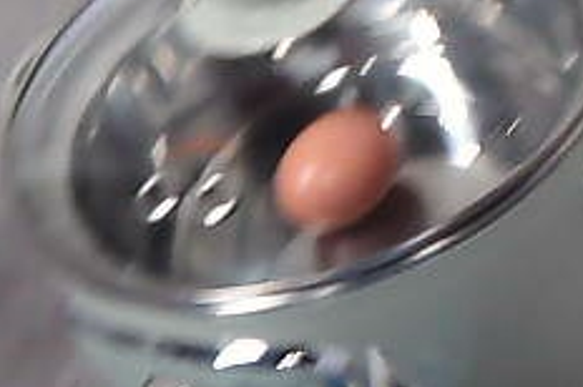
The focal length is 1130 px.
1. Before the grasp: does the brown egg fit within a 3.4 cm grip aperture?
[A] Yes
[B] No
[B]
2. How far back from the lens is the brown egg?
[A] 83.2 cm
[B] 44.5 cm
[B]
